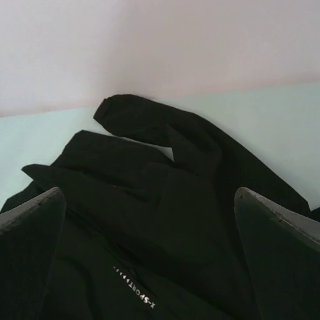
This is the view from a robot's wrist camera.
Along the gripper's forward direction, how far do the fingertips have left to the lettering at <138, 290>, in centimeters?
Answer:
4.4 centimeters
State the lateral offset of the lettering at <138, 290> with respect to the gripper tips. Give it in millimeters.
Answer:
17 millimeters to the left
